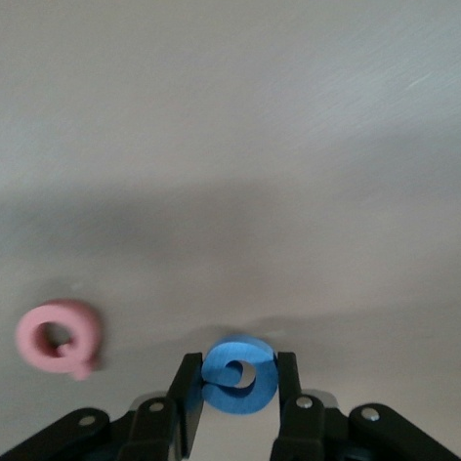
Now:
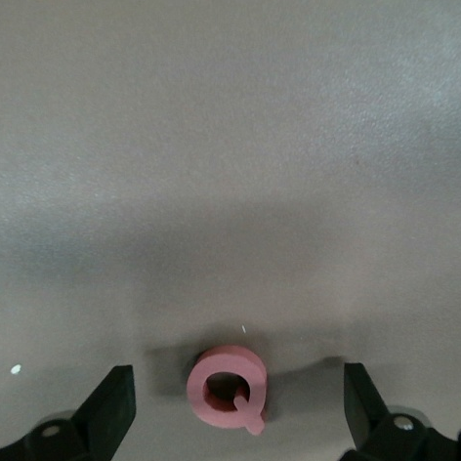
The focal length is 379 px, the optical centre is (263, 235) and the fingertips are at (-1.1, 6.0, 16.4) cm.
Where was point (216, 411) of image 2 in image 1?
[44, 355]
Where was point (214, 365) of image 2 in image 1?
[45, 314]
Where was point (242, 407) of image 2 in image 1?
[67, 355]
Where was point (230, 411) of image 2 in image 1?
[57, 357]
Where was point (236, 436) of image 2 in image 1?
[59, 380]
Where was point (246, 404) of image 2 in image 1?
[71, 353]
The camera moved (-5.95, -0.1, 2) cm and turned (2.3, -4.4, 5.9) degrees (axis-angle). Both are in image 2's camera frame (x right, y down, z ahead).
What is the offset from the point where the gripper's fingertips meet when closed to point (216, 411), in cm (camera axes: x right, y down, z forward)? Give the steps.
Same point in image 1: (44, 355)
Lens distortion: small
Without the rotation = (44, 355) rotated by (-2.3, 4.4, -5.9) degrees = (92, 387)
Shift in x = 92 − 216 = -124 px
Pixels from centre = 92 − 263 = -171 px
Depth = (focal length × move right − pixels from centre × move ahead) ÷ shift = (379 × (-5.95) − (-171) × 2) ÷ (-124) = (-2255.05 − (-342)) ÷ (-124) = -1913.05 ÷ (-124) = 15.4 cm
Right of the camera = (x − centre x) × depth ÷ focal length = (216 − 263) × 15.4 ÷ 379 = -1.9 cm
Down from the camera = (y − centre y) × depth ÷ focal length = (411 − 235) × 15.4 ÷ 379 = 7.2 cm
Offset = (right, down, depth) − fingertips = (-1.9, 7.2, 15.4) − (-1.1, 6.0, 16.4) = (-0.8, 1.2, -1.0) cm
If I closed now, would that point be between the fingertips? maybe
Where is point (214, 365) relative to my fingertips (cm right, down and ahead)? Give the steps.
Same point in image 1: (45, 314)
Lens distortion: small
Without the rotation = (45, 314) rotated by (-2.3, 4.4, -5.9) degrees = (90, 347)
Shift in x = 90 − 214 = -124 px
Pixels from centre = 90 − 263 = -173 px
Depth = (focal length × move right − pixels from centre × move ahead) ÷ shift = (379 × (-5.95) − (-173) × 2) ÷ (-124) = (-2255.05 − (-346)) ÷ (-124) = -1909.05 ÷ (-124) = 15.4 cm
Right of the camera = (x − centre x) × depth ÷ focal length = (214 − 263) × 15.4 ÷ 379 = -2.0 cm
Down from the camera = (y − centre y) × depth ÷ focal length = (365 − 235) × 15.4 ÷ 379 = 5.3 cm
Offset = (right, down, depth) − fingertips = (-2.0, 5.3, 15.4) − (-1.1, 6.0, 16.4) = (-0.9, -0.7, -1.0) cm
If I closed now, would that point be between the fingertips? yes
